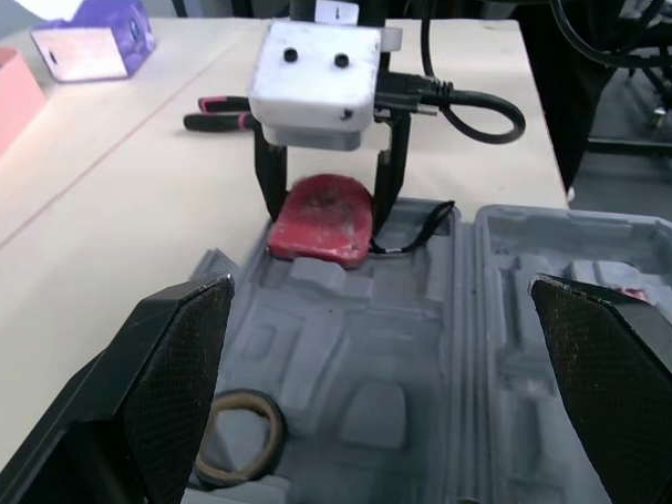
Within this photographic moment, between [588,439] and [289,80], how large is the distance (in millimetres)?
142

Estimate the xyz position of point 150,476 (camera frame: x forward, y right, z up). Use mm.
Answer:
(63, -27, -32)

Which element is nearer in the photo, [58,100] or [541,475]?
[541,475]

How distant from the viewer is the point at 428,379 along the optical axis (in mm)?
202

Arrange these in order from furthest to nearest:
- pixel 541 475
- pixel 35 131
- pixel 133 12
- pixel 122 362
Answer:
pixel 133 12, pixel 35 131, pixel 541 475, pixel 122 362

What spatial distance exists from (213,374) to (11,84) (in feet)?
1.67

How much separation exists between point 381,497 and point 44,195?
1.158ft

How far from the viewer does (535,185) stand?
32.7cm

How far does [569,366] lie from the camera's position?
0.281ft

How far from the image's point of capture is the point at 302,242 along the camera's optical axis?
25.9cm

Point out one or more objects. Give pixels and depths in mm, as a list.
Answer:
- tape roll (238, 436): 185 mm

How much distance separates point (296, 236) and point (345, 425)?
11.5 cm

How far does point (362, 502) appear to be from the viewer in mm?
166

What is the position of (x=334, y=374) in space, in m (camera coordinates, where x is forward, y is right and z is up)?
(0.207, -0.001, -0.058)

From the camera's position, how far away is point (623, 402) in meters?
0.07

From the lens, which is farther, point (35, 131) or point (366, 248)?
point (35, 131)

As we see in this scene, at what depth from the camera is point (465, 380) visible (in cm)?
19.2

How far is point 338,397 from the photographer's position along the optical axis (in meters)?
0.20
